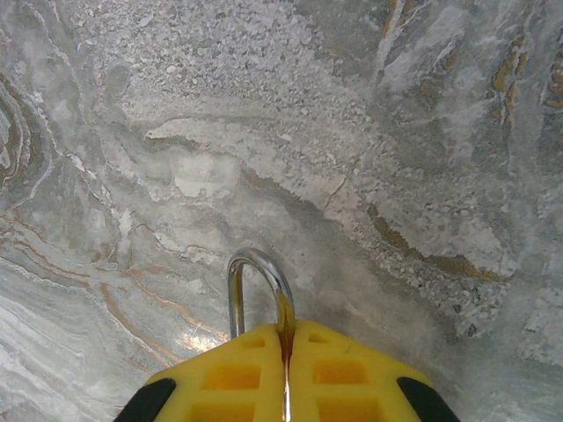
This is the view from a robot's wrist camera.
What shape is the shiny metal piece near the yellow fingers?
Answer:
an upside-down U
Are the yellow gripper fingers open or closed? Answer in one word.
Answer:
closed
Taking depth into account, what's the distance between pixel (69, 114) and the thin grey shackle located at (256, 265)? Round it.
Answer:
Somewhere around 10 centimeters.
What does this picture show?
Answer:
Yellow gripper fingers are at a curved, shiny metal loop above a grey marble-patterned surface with brown veins.
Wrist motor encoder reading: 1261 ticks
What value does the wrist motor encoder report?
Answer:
1261 ticks
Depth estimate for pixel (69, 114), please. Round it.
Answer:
I'd say 13 centimeters.
